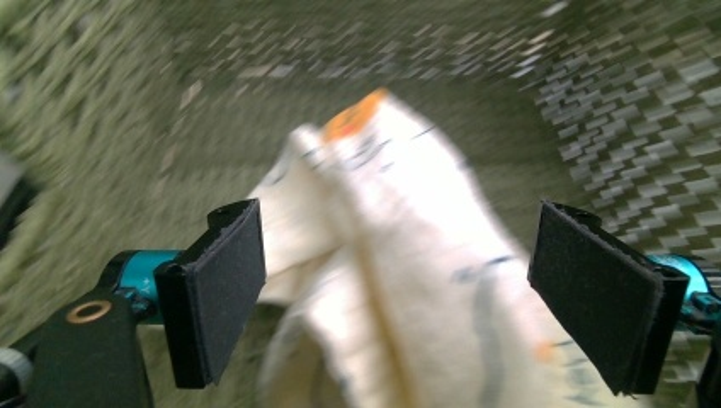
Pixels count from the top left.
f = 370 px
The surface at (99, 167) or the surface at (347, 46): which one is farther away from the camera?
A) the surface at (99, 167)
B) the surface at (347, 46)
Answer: B
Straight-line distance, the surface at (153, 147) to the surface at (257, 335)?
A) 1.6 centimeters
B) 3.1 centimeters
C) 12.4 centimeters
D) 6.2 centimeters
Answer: C
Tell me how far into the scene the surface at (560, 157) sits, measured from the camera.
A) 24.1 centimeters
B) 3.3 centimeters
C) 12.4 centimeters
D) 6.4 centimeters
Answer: A
